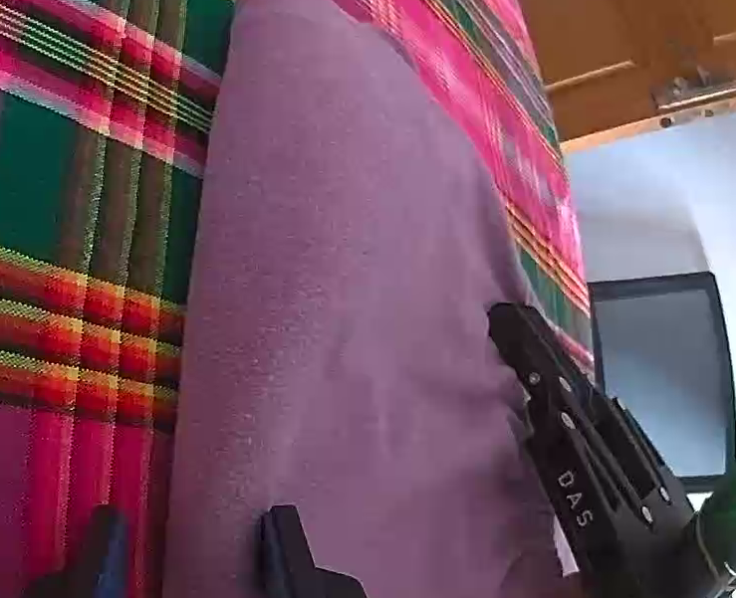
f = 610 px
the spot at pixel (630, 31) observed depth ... 111.7 cm
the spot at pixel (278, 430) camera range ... 13.2 cm
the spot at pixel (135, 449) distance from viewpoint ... 12.0 cm
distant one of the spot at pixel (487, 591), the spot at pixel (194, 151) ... The spot at pixel (487, 591)
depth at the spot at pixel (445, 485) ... 19.3 cm
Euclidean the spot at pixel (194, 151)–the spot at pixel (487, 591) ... 17.9 cm
